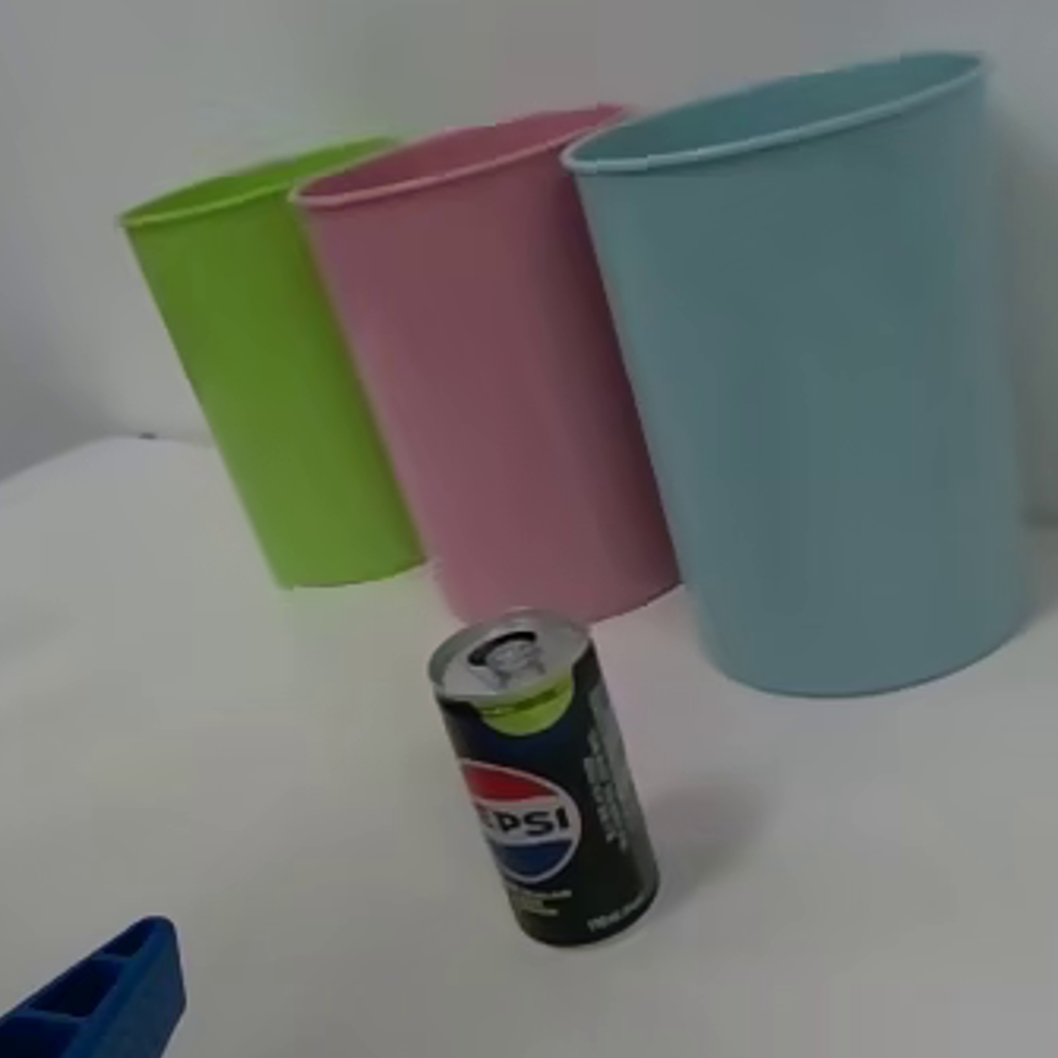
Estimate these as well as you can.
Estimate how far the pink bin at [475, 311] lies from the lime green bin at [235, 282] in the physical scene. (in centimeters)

17.2 cm

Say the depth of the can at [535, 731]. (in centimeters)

37.2 cm

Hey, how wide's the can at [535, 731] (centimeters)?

5.0 cm

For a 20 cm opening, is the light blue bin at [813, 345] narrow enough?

yes

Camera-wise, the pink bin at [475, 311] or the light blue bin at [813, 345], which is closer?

the light blue bin

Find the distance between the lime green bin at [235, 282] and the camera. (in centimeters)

63.8 cm

